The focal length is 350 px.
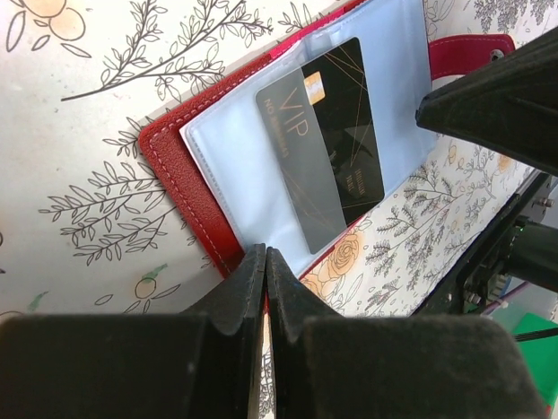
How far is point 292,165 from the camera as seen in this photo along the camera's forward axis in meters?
0.148

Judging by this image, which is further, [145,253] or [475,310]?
[475,310]

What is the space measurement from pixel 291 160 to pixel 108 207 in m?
0.072

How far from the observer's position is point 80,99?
0.099m

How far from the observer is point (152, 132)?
0.111 metres

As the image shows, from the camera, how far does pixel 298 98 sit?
13.8cm

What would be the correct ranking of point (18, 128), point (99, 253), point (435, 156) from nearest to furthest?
point (18, 128), point (99, 253), point (435, 156)

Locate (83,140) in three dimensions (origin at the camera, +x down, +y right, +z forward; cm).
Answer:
(-2.1, -5.8, 10.2)

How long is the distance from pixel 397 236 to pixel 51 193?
0.202 metres

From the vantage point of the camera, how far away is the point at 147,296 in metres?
0.130

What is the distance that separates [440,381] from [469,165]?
0.287 meters

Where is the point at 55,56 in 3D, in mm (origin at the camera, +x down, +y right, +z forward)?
(-41, -60, 92)

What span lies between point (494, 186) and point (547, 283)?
118 mm

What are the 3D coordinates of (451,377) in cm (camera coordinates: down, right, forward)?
(1.5, 1.5, 3.1)

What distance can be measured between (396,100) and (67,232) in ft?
0.520

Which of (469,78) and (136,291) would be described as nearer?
(136,291)

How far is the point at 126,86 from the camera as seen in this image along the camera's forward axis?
0.346 ft

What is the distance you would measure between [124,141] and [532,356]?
23.87 inches

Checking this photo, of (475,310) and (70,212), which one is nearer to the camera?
(70,212)

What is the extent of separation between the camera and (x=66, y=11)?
91 millimetres

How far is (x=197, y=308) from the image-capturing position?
0.269ft

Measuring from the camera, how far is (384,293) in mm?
249

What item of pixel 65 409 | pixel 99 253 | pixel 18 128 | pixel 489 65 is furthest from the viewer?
pixel 489 65
